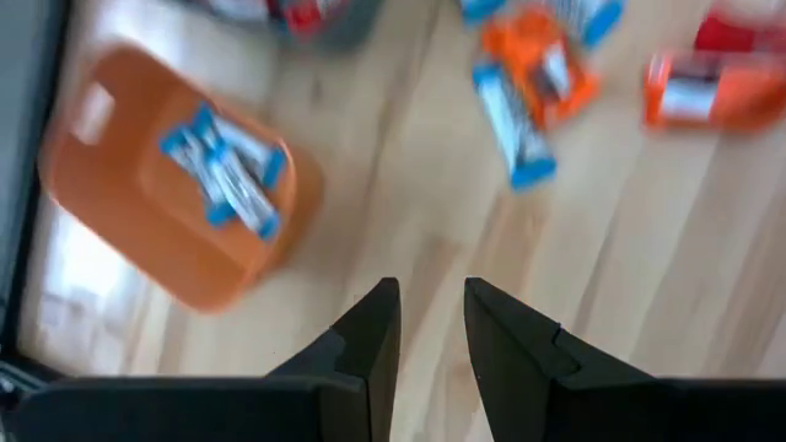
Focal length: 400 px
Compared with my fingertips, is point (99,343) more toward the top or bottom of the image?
Bottom.
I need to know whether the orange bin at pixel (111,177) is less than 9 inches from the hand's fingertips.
No.
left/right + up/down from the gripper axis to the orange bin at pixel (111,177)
Left: 10.6 inches, down: 1.0 inches.
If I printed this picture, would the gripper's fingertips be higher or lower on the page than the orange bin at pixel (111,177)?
Lower.
